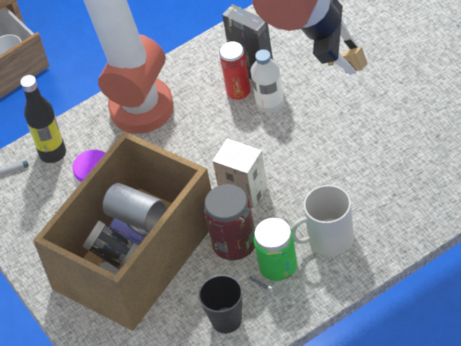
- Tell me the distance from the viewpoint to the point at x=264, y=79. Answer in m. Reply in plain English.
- The point at x=264, y=79 appears at a camera distance of 3.10 m.
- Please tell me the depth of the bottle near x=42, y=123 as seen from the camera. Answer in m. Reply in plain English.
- From the lens, the bottle near x=42, y=123 is about 3.06 m away.
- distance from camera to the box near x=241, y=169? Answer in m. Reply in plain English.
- The picture puts the box near x=241, y=169 at a depth of 2.94 m.
